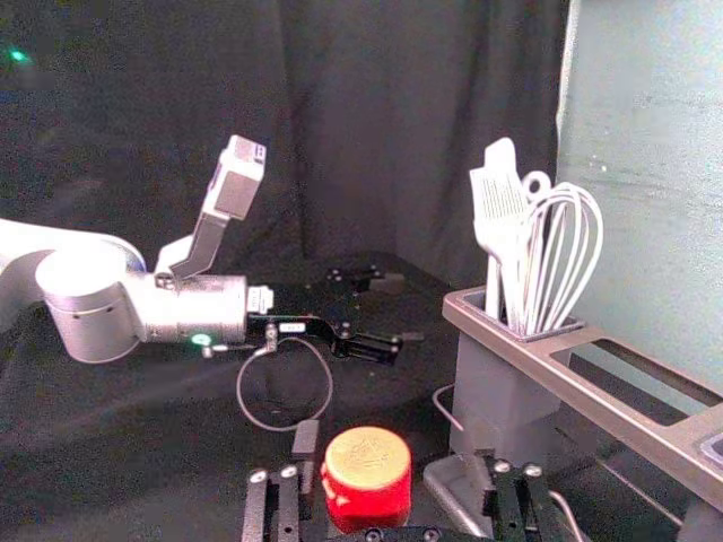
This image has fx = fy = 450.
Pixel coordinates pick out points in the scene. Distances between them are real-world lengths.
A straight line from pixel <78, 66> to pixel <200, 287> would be 18 inches long.
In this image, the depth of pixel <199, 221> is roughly 12 inches.
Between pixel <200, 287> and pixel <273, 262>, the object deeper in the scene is pixel <273, 262>.
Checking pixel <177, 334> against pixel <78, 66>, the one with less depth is pixel <177, 334>.
